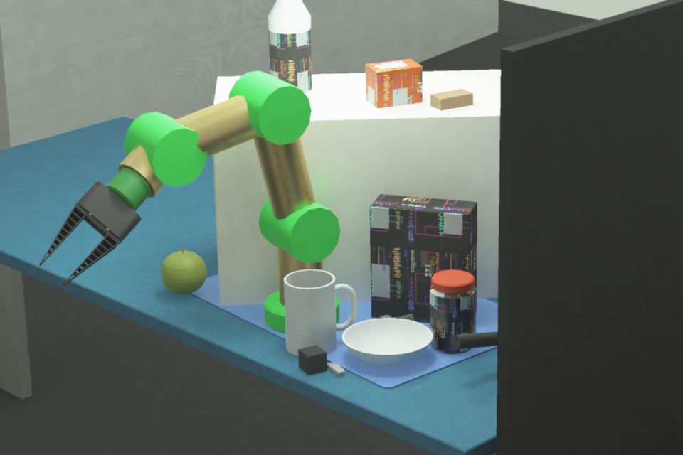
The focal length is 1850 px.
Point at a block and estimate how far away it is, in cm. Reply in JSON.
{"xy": [312, 360], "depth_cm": 279.2}
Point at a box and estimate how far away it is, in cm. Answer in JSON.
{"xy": [393, 83], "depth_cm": 299.3}
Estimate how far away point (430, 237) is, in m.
2.914
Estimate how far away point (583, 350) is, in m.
2.550
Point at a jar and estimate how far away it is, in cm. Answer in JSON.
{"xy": [452, 308], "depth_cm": 282.1}
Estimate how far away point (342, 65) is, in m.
7.246
